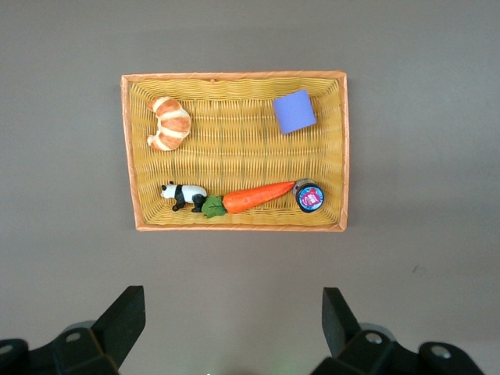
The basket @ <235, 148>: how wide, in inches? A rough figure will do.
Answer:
11 in
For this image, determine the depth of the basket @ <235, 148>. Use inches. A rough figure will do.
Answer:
24 in
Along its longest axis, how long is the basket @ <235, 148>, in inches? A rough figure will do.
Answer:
16 in
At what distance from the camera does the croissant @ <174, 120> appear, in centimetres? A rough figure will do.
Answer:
55 cm
